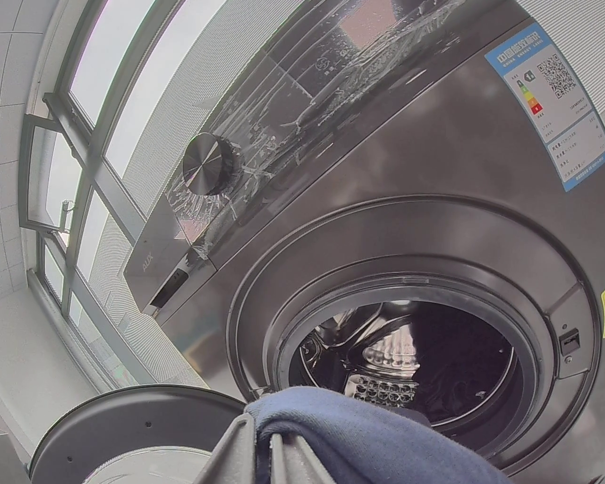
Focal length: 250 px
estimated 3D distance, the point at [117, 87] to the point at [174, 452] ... 1810 millimetres
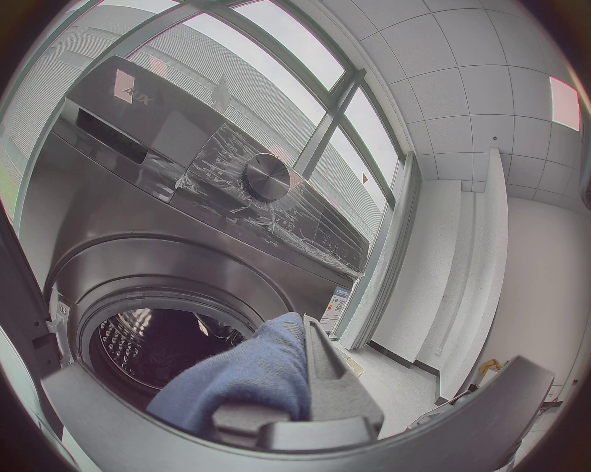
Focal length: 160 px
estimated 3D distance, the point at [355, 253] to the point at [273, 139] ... 1053 millimetres
